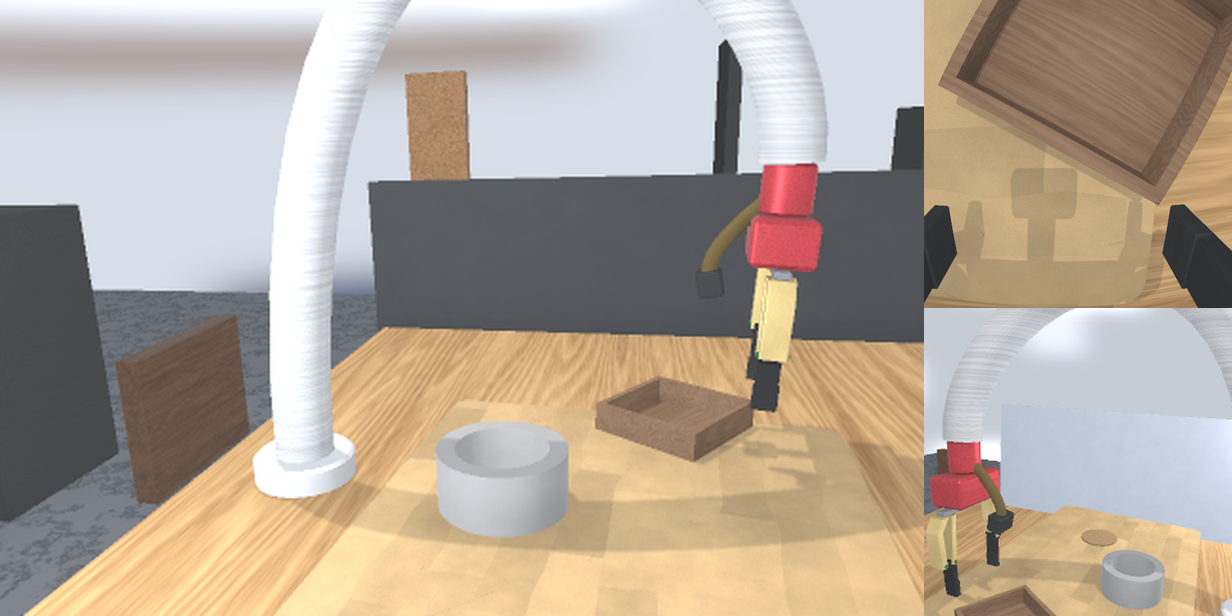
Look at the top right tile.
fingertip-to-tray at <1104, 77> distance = 8 centimetres.
